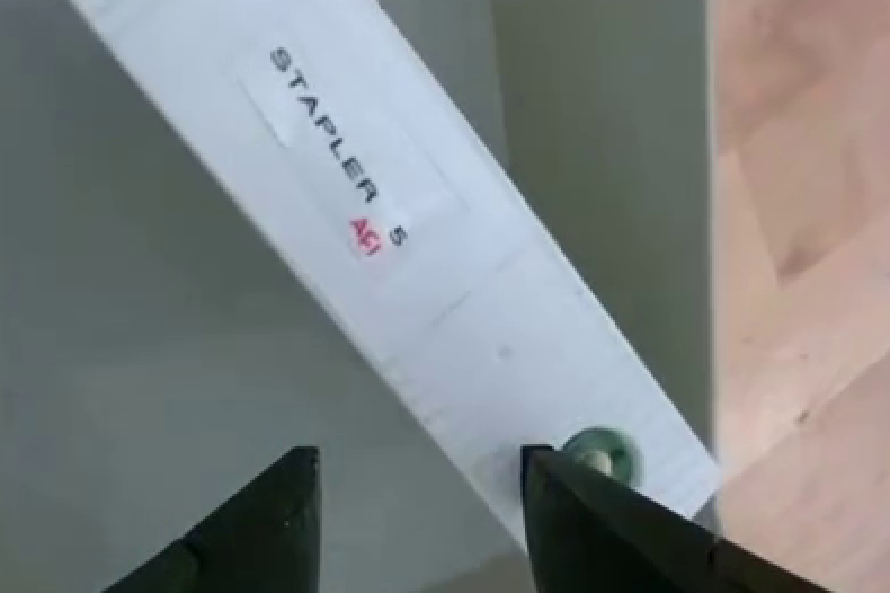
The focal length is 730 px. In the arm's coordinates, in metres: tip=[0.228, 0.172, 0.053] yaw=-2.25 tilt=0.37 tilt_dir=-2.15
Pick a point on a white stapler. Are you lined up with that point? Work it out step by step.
White stapler: at (390, 224)
Where the gripper would land: (304, 356)
Gap right in the image ≈ -0.003 m
Gap up in the image ≈ 0.037 m
Image right, in the arm's axes = (cos(yaw), sin(yaw)) = (cos(-2.25), sin(-2.25)) = (-0.628, -0.778)
Image up, in the arm's axes = (-sin(yaw), cos(yaw)) = (0.778, -0.628)
Move = gap right × image right + gap up × image up = -0.003 × (-0.628, -0.778) + 0.037 × (0.778, -0.628) = (0.031, -0.021) m
Target = tip + move = (0.228, 0.172) + (0.031, -0.021) = (0.259, 0.151) m
Distance to move = √(0.031² + (-0.021)²) = 0.037 m
Lined up (within 0.02 m)? 0.037 ≥ 0.02, so no
